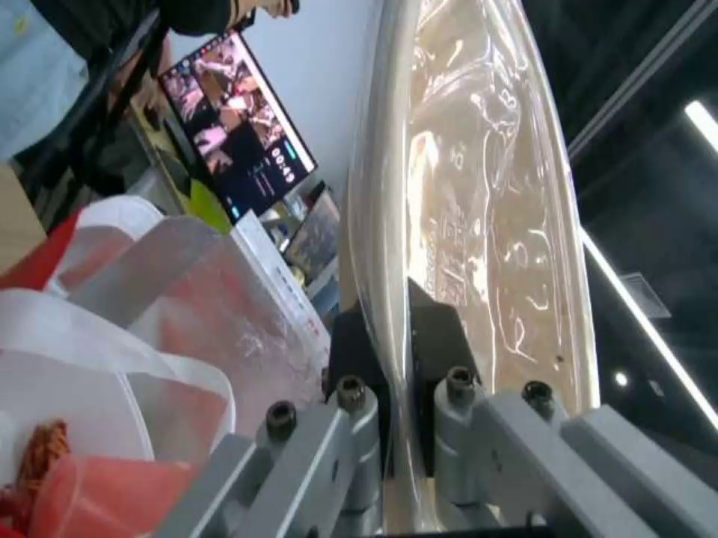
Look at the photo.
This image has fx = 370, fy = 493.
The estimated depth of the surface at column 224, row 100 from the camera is 1.50 m.
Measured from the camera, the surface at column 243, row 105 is 1.51 m away.
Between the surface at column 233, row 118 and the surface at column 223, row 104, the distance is 0.07 m.
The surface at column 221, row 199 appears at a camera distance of 1.42 m.
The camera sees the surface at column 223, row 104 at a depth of 1.50 m.
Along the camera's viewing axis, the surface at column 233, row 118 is 1.49 m out.
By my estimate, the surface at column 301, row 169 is 1.47 m from the camera.
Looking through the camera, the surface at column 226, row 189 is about 1.43 m away.
